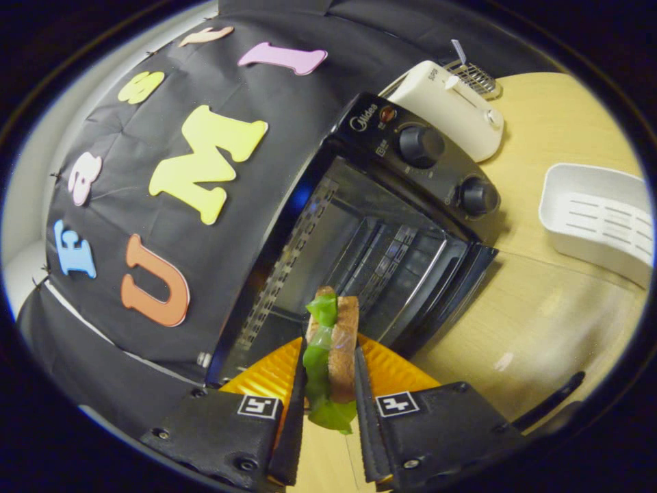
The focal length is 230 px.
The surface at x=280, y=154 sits 0.524 meters from the camera.
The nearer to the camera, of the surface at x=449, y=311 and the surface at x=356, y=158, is the surface at x=356, y=158.
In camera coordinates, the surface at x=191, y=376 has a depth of 0.617 meters.
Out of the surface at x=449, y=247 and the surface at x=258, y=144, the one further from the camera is the surface at x=258, y=144.
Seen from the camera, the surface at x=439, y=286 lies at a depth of 0.195 meters.
